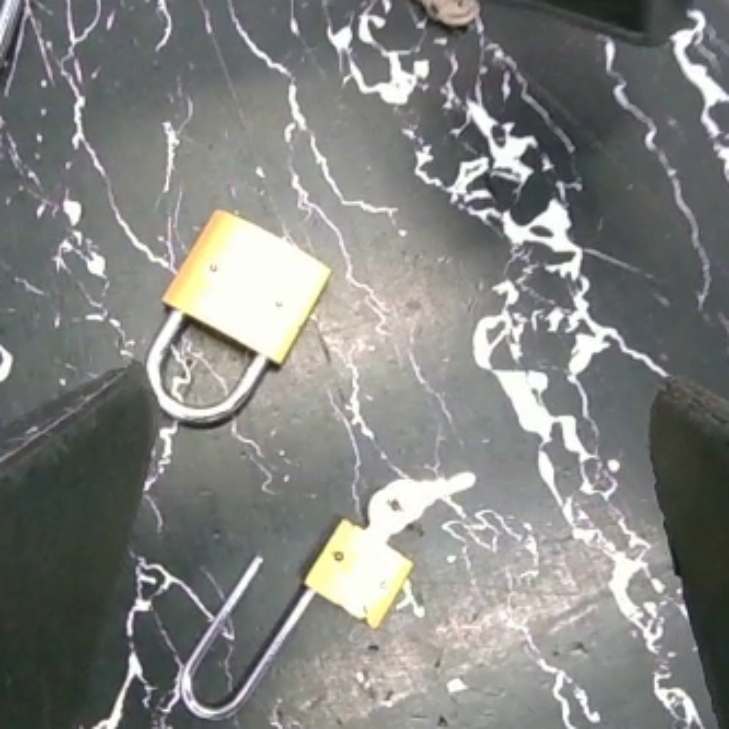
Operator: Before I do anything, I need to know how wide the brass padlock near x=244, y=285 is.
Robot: 46 mm
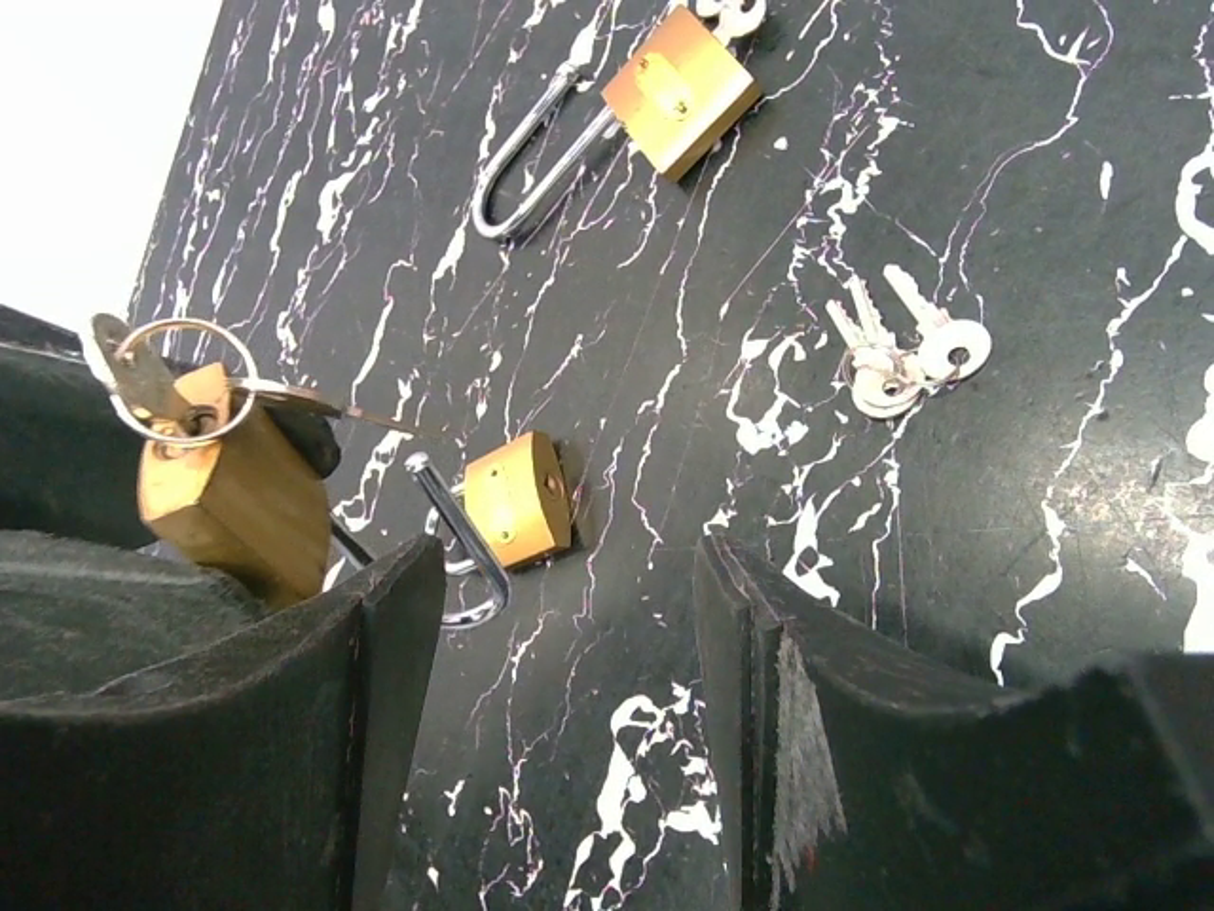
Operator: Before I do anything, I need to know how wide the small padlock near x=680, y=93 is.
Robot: 45 mm
